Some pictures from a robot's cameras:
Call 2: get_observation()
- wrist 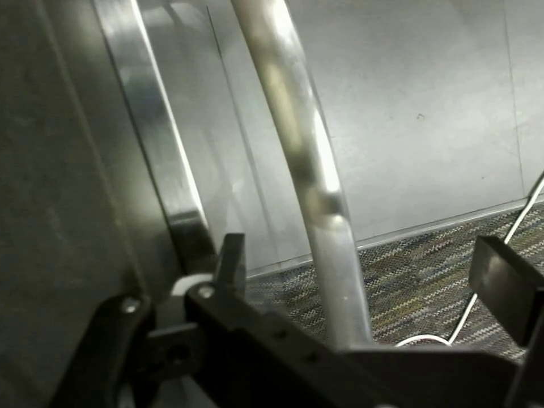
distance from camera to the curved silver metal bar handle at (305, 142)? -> 19.3 centimeters
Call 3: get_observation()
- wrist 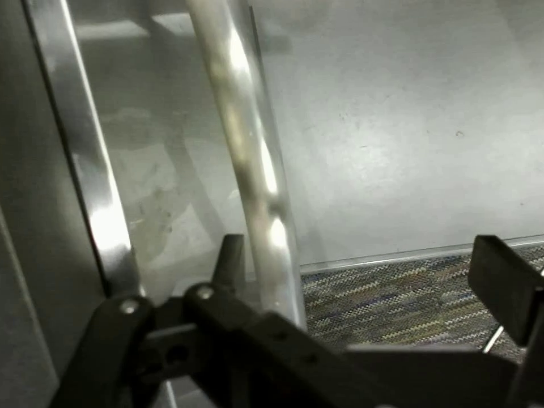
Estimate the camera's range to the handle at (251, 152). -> 19.5 centimeters
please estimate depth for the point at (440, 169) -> 95.9 centimeters
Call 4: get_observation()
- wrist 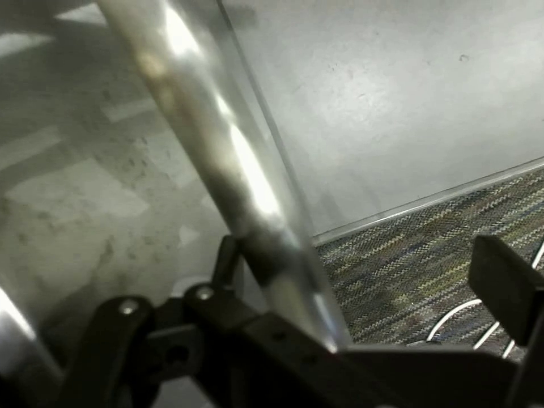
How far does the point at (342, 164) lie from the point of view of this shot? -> 92.2 centimeters
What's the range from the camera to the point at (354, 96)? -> 86.8 centimeters
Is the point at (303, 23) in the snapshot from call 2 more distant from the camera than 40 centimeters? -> yes
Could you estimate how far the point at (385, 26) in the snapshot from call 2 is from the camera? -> 91.1 centimeters
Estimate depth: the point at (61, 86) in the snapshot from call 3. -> 15.7 centimeters
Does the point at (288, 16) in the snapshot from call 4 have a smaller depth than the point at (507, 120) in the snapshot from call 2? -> yes
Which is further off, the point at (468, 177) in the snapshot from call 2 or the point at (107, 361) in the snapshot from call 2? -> the point at (468, 177) in the snapshot from call 2
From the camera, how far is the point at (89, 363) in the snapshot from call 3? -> 9.1 centimeters
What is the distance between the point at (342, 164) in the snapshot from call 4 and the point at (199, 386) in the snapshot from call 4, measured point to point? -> 83.7 centimeters
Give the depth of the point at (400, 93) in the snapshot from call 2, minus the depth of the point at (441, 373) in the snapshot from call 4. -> 86.5 centimeters
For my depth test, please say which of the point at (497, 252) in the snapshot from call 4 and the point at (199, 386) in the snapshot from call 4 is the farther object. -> the point at (497, 252) in the snapshot from call 4
